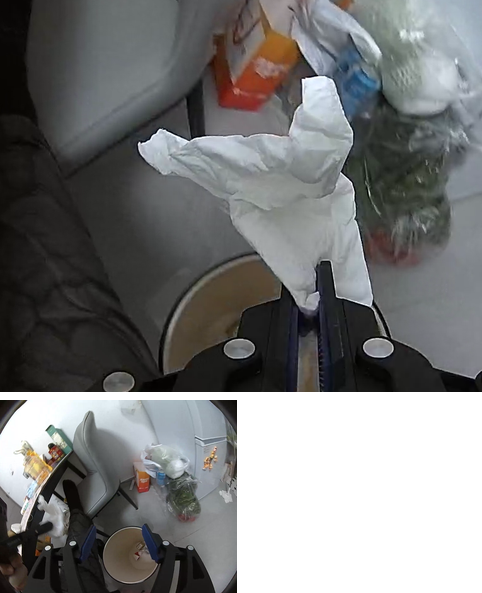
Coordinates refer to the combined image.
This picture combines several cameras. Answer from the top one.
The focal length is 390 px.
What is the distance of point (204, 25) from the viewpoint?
442 mm

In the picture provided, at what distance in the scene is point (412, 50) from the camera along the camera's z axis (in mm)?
612

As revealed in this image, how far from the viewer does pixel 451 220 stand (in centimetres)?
95.5

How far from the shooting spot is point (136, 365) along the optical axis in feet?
0.86

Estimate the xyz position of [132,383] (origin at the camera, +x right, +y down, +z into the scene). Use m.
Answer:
(-0.023, 0.037, 0.069)

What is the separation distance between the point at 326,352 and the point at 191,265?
75.2 cm

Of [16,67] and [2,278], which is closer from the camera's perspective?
[2,278]

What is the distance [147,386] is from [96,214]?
0.80 metres

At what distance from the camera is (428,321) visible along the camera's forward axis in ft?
2.73

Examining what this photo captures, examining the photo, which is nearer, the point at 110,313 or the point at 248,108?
the point at 110,313

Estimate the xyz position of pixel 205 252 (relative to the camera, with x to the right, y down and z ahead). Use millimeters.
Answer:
(-79, 121, 834)

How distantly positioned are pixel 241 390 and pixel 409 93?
2.227ft

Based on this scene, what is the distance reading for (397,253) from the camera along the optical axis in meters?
0.78

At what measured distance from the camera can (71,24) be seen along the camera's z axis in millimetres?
493

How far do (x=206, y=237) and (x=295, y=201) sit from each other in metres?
0.74

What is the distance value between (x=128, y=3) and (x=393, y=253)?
70.7cm

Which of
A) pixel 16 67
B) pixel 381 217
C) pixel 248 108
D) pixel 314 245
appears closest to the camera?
pixel 314 245

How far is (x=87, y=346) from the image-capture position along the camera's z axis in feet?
0.80

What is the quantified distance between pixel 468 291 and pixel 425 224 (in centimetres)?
31.5

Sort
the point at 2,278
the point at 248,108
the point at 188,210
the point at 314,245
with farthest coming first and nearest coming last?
the point at 248,108, the point at 188,210, the point at 2,278, the point at 314,245

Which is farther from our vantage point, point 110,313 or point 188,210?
point 188,210

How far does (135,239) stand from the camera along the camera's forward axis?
813mm

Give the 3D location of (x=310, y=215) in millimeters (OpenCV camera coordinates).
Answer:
(22, 6, 120)
